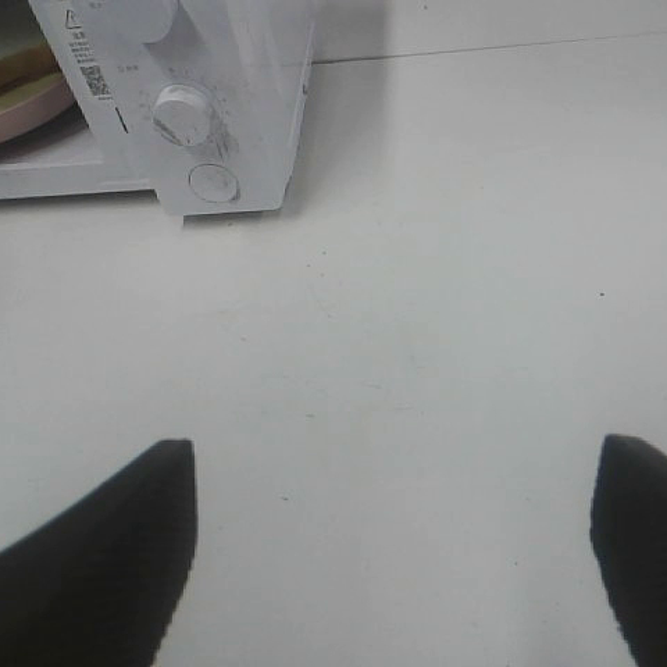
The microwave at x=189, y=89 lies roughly 40 cm from the fingertips.
